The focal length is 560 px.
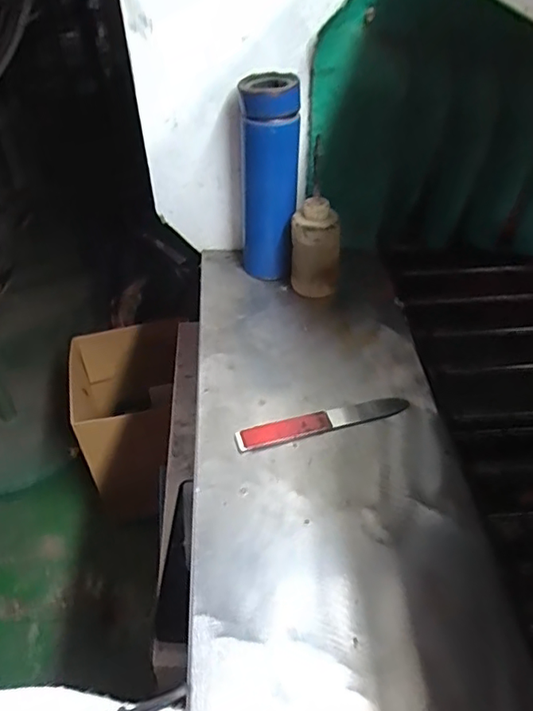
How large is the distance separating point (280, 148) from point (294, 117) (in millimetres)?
35

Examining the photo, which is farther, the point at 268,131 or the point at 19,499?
the point at 19,499

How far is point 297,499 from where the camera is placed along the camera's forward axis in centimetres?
47.2

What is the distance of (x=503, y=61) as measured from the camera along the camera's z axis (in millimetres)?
597

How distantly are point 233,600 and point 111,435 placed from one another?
668mm

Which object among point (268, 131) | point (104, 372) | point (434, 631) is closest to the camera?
point (434, 631)

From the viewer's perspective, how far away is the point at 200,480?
0.487m

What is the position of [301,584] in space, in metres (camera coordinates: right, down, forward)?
(0.026, 0.171, 0.421)

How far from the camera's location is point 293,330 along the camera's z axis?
2.074ft

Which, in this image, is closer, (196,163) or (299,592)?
(299,592)

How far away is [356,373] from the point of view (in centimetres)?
57.6

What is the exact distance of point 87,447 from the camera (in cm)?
103.9

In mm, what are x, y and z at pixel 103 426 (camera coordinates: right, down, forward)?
(-294, 128, 1019)

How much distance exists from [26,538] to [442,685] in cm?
110.9

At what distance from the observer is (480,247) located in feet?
2.448

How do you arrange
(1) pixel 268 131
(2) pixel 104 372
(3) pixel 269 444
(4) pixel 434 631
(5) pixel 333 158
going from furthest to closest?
(2) pixel 104 372
(5) pixel 333 158
(1) pixel 268 131
(3) pixel 269 444
(4) pixel 434 631

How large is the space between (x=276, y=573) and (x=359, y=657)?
82mm

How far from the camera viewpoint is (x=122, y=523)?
3.989 ft

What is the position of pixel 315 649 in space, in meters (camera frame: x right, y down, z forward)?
(0.033, 0.201, 0.386)

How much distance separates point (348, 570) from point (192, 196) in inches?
19.22

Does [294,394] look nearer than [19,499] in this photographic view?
Yes

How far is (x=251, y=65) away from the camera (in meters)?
0.590

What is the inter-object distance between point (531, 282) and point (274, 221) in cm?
36.0
